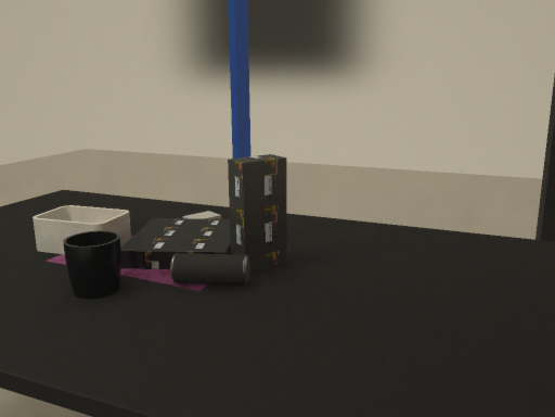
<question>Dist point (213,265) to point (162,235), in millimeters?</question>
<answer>232</answer>
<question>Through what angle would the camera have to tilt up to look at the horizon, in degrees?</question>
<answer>15</answer>
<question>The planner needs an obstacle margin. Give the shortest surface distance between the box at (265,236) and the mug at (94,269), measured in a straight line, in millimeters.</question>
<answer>206</answer>
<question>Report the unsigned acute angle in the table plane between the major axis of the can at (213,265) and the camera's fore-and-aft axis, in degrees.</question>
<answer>85</answer>
